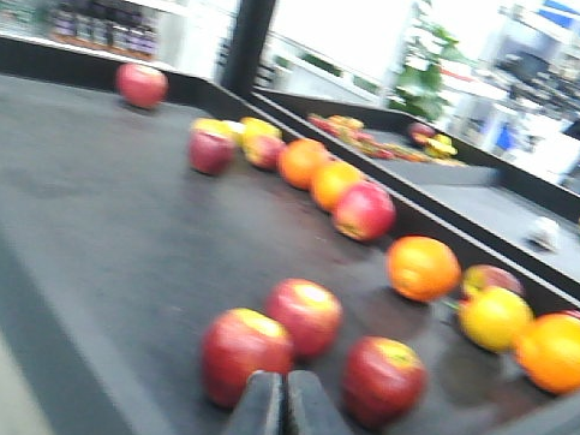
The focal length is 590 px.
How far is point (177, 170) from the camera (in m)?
1.031
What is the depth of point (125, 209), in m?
0.818
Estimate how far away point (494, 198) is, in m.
1.631
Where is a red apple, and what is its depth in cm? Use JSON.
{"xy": [244, 341], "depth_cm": 48.8}
